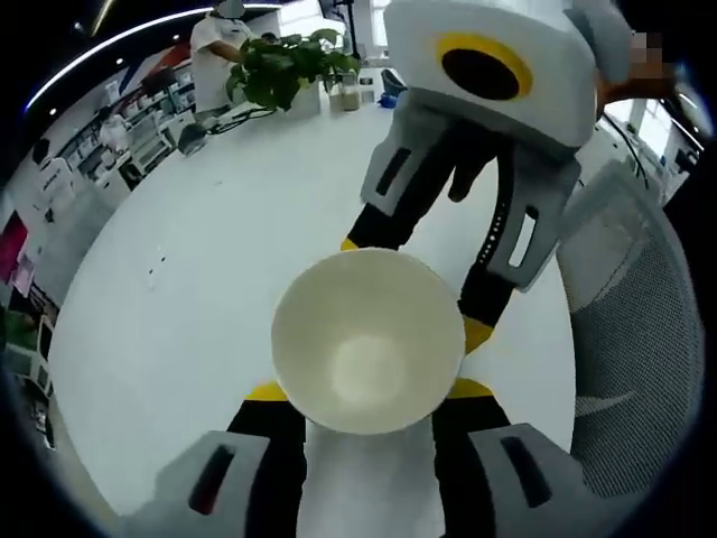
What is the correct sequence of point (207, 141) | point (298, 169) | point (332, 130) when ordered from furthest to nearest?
point (207, 141) → point (332, 130) → point (298, 169)

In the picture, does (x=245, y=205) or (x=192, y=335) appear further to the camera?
(x=245, y=205)

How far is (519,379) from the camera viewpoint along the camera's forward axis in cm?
17.3

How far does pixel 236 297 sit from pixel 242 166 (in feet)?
1.130

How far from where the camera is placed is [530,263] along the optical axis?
8.4 centimetres

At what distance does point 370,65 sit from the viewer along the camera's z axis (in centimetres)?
247.9

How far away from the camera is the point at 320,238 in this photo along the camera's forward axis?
0.950ft

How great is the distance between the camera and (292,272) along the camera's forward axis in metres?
0.262

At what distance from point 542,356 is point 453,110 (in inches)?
9.44

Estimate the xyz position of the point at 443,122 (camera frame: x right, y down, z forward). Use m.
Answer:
(0.036, -0.067, 0.089)

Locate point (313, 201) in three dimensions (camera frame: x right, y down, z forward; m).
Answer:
(-0.075, -0.100, 0.336)

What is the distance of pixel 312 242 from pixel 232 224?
0.487 feet

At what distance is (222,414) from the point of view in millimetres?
170

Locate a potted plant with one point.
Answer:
(280, 62)

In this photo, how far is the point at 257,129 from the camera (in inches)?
23.36

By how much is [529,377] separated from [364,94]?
2.693 ft

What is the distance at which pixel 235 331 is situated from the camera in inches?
8.76

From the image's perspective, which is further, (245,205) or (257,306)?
(245,205)

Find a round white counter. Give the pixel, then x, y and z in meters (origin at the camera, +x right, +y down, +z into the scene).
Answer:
[191, 280], at (-0.240, 0.016, 0.266)
